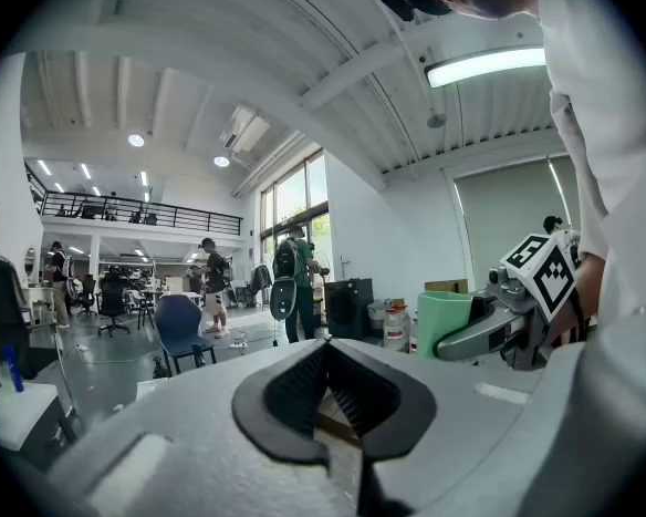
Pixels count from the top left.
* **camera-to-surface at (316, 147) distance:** 4.32 meters
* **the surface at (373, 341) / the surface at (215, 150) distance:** 7.44 meters
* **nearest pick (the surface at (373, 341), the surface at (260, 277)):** The surface at (373, 341)
